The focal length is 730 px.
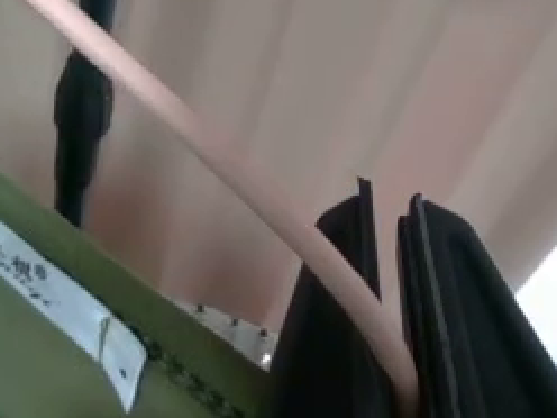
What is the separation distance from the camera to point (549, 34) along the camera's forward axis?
734 millimetres

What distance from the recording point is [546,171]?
86.2 cm

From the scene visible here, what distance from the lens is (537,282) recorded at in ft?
3.055

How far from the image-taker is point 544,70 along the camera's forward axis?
764mm
